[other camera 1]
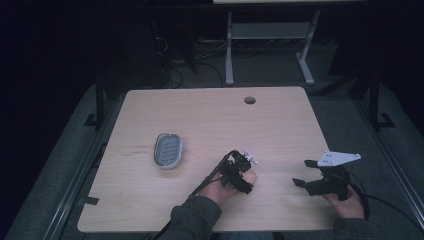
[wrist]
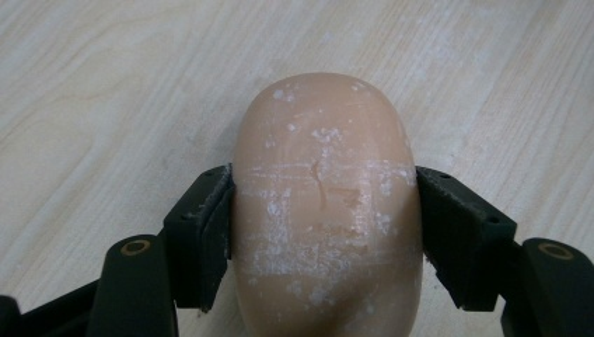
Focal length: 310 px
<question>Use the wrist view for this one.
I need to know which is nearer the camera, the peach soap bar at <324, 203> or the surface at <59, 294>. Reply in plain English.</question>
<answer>Closer: the peach soap bar at <324, 203></answer>
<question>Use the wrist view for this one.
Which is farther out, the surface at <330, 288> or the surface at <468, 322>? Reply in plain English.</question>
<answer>The surface at <468, 322>, it's more distant.</answer>
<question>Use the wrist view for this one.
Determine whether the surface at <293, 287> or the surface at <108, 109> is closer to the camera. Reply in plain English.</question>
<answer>I'd say the surface at <293, 287>.</answer>
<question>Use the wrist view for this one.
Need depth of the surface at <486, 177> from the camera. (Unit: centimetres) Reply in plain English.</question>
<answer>It's 12.4 centimeters away.</answer>
